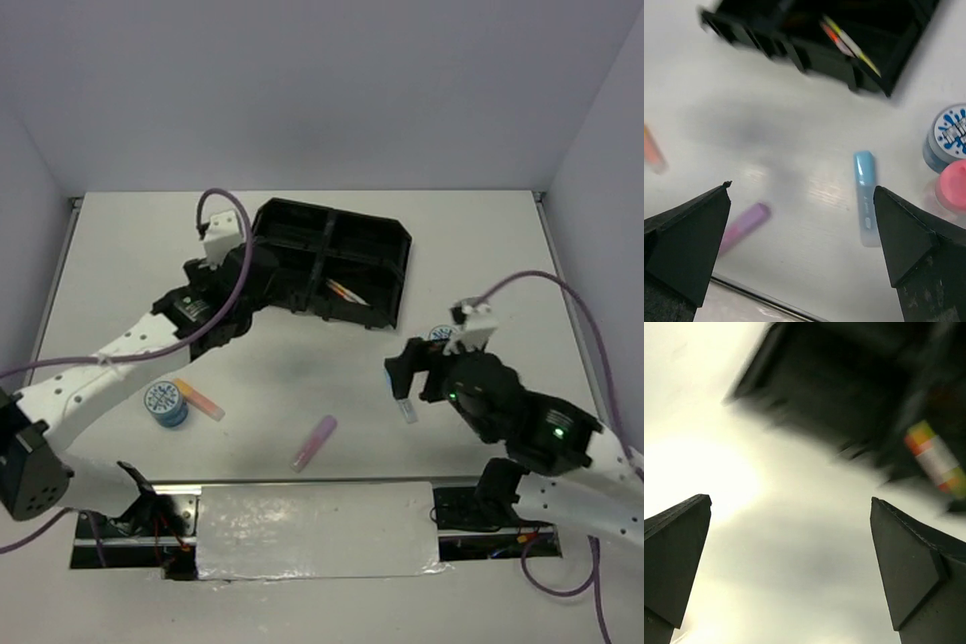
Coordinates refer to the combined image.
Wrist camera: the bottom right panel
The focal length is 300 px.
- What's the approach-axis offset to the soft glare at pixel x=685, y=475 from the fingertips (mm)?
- 125mm
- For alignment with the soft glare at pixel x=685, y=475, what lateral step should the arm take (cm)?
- Left: 12.6cm
